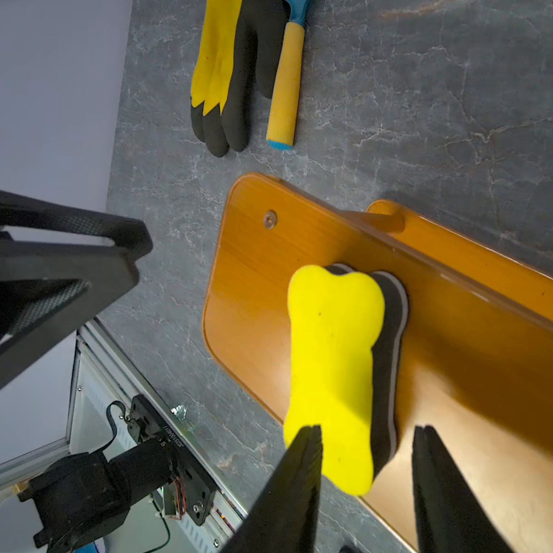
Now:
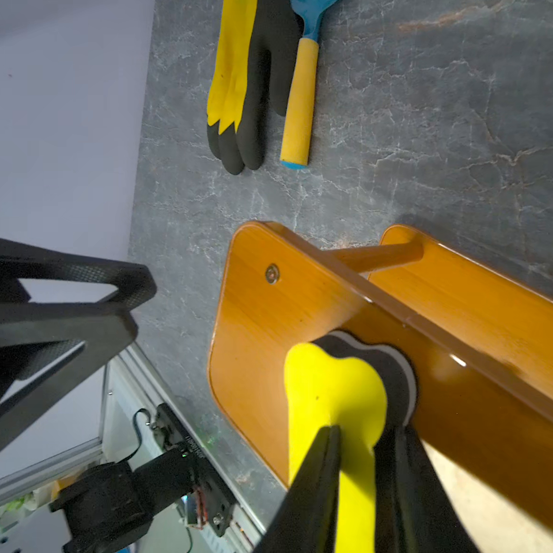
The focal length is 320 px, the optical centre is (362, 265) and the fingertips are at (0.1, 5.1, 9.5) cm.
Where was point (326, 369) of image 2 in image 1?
[329, 286]
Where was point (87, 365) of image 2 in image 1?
[90, 306]
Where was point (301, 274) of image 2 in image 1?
[297, 216]
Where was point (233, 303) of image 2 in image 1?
[230, 252]
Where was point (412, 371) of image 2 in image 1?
[404, 290]
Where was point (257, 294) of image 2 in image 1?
[254, 242]
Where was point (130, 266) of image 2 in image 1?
[126, 220]
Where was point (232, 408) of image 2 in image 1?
[228, 358]
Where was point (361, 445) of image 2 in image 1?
[360, 348]
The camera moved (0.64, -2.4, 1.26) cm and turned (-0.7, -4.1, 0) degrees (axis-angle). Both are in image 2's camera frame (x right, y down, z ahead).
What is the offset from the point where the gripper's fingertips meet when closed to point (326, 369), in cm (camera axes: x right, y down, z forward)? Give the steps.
Match in image 1: (329, 286)
Lens distortion: small
Corrected for the turn = (329, 286) rotated by (0.7, 4.1, 0) degrees = (352, 282)
Parallax in y = 282 − 369 = -87 px
Pixels from centre = 282 − 265 = 17 px
Depth = (focal length × move down − pixels from centre × move ahead) ÷ parallax = (320 × (-2.4) − 17 × 1.26) ÷ (-87) = (-768 − 21.42) ÷ (-87) = -789.42 ÷ (-87) = 9.1 cm
Right of the camera ≈ -1.0 cm
Down from the camera ≈ 2.7 cm
From the fingertips = (right, down, depth) − fingertips = (-1.0, 2.7, 9.1) − (0.1, 5.1, 9.5) = (-1.1, -2.4, -0.4) cm
Would the fingertips close on that exact spot? no
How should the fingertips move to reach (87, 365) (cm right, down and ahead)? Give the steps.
Match in image 1: (90, 306)
Lens distortion: small
Corrected for the turn = (90, 306) rotated by (0.7, 4.1, 0) degrees = (128, 300)
Parallax in y = 300 − 365 = -65 px
Pixels from centre = 300 − 265 = 35 px
Depth = (focal length × move down − pixels from centre × move ahead) ÷ parallax = (320 × (-2.4) − 35 × 1.26) ÷ (-65) = (-768 − 44.1) ÷ (-65) = -812.1 ÷ (-65) = 12.5 cm
Right of the camera ≈ -10.8 cm
Down from the camera ≈ 3.7 cm
From the fingertips = (right, down, depth) − fingertips = (-10.8, 3.7, 12.5) − (0.1, 5.1, 9.5) = (-10.9, -1.4, 3.0) cm
Would the fingertips close on that exact spot? no
